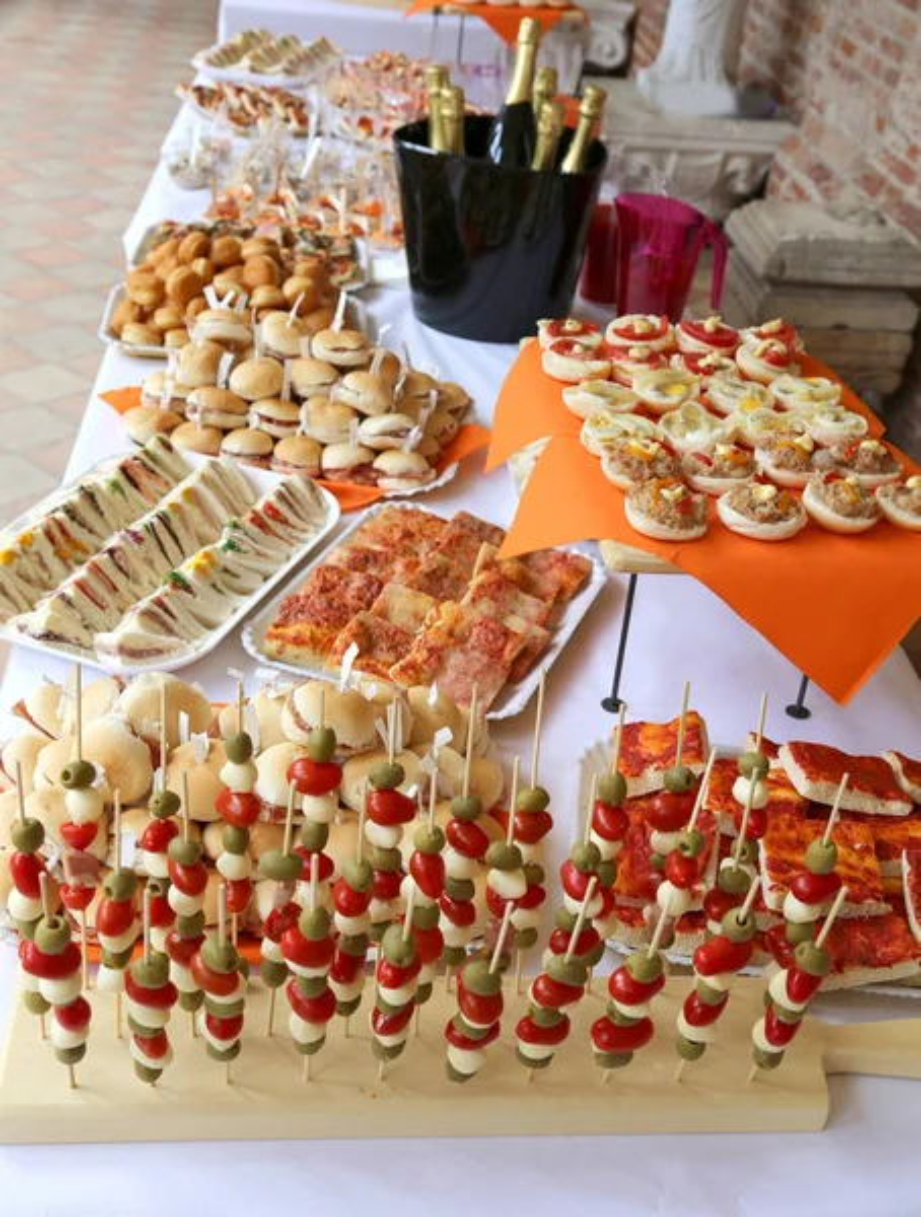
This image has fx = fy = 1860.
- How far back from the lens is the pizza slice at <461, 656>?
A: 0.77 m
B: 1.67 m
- B
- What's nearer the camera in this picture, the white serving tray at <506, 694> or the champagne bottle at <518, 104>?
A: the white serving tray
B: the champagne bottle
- A
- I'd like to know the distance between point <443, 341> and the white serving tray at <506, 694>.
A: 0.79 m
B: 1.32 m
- A
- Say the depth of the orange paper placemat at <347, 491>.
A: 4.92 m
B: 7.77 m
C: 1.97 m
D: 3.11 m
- C
